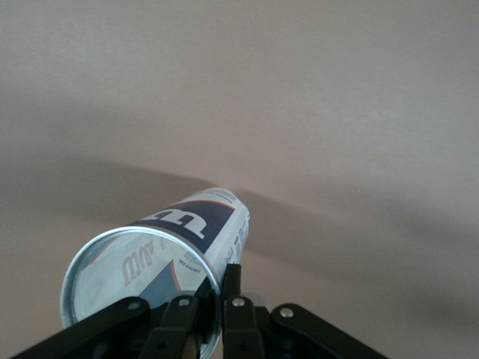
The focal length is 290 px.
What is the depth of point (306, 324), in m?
0.104
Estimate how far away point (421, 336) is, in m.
0.421
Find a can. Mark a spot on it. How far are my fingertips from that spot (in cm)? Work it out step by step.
Where the fingertips would meet: at (223, 292), depth ≈ 16.4 cm
Can: at (157, 257), depth ≈ 19.6 cm
Ahead = object depth - fingertip depth = 19.6 - 16.4 = 3.2 cm
Right of the fingertips ≈ -4.7 cm
Down from the fingertips ≈ -1.1 cm
Total distance = √(ahead² + right² + down²) = √(3.2² + (-4.7)² + (-1.1)²) = 5.8 cm
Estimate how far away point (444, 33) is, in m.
0.331
